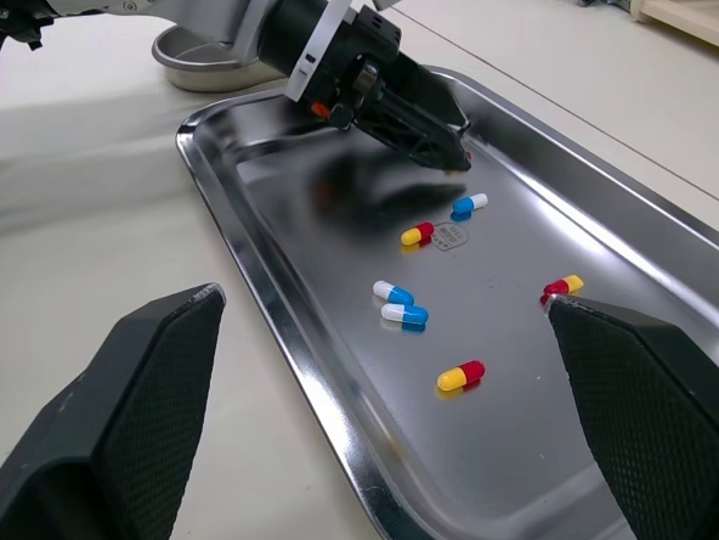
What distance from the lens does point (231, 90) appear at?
0.359m

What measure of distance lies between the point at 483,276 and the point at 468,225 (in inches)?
1.57

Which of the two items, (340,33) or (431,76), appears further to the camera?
(431,76)

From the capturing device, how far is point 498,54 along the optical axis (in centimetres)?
45.7

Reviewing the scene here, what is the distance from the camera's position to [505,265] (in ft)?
0.835

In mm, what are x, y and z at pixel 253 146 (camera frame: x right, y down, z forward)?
(-69, -80, 306)

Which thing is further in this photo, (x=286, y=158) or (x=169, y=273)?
(x=286, y=158)

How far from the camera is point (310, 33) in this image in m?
0.252

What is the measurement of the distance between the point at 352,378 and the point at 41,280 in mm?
161

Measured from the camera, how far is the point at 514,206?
291 mm

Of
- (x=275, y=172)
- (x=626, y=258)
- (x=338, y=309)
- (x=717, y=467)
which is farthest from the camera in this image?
(x=275, y=172)

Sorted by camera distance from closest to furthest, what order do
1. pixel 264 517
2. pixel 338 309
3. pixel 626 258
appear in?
1. pixel 264 517
2. pixel 338 309
3. pixel 626 258

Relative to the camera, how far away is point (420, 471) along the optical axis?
0.567 ft

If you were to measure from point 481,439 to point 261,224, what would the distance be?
157 millimetres

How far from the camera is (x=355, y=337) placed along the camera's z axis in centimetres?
21.6

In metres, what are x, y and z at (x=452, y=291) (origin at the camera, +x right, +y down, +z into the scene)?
(0.047, 0.011, 0.240)

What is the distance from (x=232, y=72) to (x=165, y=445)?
1.083ft

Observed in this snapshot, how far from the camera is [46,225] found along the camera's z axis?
25.6 centimetres

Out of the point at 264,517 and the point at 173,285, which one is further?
the point at 173,285

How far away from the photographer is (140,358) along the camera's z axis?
0.065 m

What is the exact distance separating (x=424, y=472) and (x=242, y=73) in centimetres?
30.2

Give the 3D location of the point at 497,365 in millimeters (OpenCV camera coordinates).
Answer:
(61, 42, 209)

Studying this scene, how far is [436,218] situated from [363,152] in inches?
3.12
